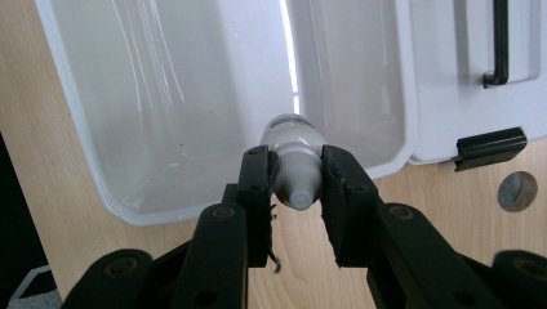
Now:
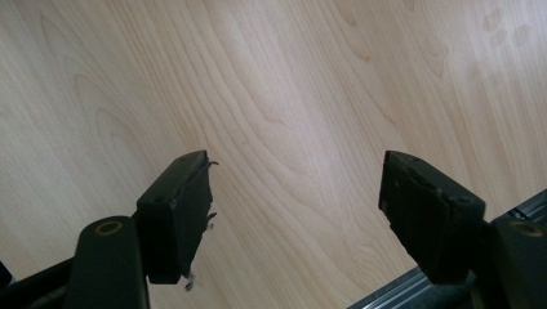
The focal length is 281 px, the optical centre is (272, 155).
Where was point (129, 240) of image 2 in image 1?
on the gripper
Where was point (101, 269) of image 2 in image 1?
on the gripper
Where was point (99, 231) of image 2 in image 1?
on the gripper
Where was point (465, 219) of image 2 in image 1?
on the gripper
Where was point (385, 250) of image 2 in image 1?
out of view
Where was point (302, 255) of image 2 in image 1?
out of view
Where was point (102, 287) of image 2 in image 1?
on the gripper
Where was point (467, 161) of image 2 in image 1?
out of view
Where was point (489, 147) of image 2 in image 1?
out of view
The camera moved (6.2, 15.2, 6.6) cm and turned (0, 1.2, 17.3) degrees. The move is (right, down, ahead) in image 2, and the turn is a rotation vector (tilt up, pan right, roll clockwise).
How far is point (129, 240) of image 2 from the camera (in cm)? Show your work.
Match in image 1: it moves with the camera, so can't triangulate
Depth by eye ≈ 6.2 cm
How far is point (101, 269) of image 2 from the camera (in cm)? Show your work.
Match in image 1: it moves with the camera, so can't triangulate
Depth by eye ≈ 5.4 cm
